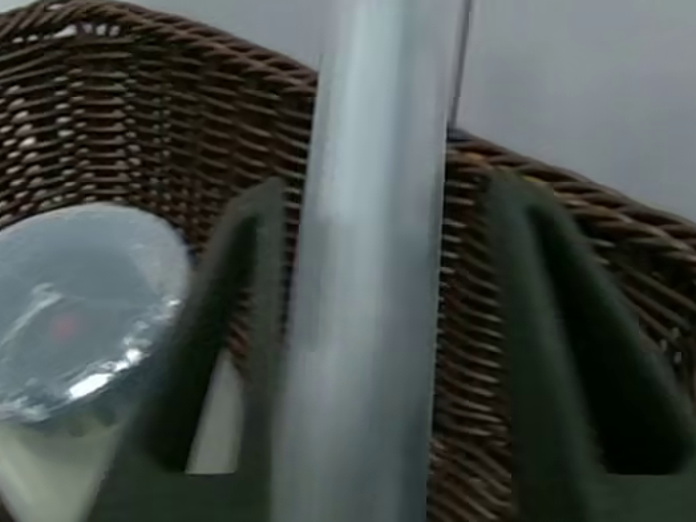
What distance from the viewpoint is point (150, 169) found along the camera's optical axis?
1.250ft

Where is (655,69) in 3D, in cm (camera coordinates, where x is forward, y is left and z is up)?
(23.4, -8.2, 5.1)

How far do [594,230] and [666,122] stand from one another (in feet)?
0.11

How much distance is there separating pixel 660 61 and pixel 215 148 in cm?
18.2

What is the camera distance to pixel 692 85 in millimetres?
229

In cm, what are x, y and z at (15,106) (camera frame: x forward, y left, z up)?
(35.7, 14.1, 6.5)

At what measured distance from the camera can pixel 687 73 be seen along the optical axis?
229 millimetres

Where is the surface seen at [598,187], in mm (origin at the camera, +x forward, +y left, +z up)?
(255, -72, 21)

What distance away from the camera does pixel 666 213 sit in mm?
246

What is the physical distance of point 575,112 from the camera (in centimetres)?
25.5

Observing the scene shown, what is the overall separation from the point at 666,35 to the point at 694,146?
3.1 centimetres

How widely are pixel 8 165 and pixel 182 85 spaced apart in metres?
0.08

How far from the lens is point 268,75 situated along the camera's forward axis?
31.7 centimetres

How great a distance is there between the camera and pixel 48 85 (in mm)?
364

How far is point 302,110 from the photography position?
12.20 inches

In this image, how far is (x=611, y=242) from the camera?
0.25 meters
